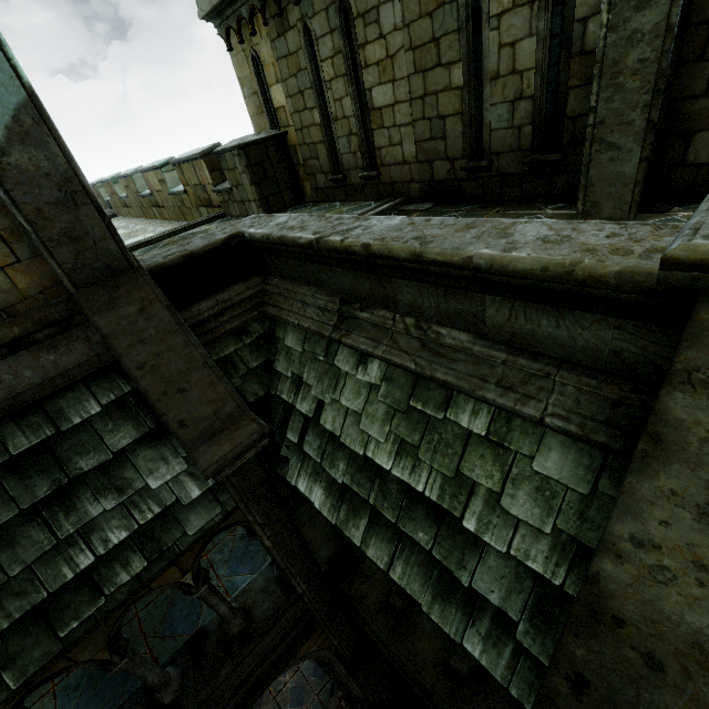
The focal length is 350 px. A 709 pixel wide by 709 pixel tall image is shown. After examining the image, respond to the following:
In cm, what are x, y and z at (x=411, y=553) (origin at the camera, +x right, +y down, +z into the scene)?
(46, 160, 286)

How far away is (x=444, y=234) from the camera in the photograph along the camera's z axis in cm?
274

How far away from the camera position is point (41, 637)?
309 centimetres

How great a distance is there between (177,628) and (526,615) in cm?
646

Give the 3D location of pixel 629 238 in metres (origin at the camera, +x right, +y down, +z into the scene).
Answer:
(1.55, -0.65, 2.00)

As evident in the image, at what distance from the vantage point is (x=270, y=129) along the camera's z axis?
8.22 meters

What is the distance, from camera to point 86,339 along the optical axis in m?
3.84

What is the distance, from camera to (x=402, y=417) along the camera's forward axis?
3078mm

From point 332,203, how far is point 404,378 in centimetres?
600

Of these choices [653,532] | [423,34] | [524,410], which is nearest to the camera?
[653,532]

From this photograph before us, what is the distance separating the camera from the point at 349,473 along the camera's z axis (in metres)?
3.40

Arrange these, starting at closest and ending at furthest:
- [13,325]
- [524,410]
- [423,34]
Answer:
[524,410], [13,325], [423,34]

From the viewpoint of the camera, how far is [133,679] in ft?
18.5

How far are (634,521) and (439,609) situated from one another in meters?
1.73

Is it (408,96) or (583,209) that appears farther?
(408,96)

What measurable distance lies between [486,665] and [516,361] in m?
2.04

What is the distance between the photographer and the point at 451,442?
108 inches

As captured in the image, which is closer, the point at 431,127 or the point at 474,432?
the point at 474,432

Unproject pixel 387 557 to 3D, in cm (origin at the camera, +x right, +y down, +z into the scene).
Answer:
(28, 172, 301)

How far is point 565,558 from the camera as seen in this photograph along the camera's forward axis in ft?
7.05

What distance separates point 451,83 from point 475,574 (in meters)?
5.90

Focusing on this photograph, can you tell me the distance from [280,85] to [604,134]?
6.43 metres

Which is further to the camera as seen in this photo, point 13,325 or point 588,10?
point 588,10
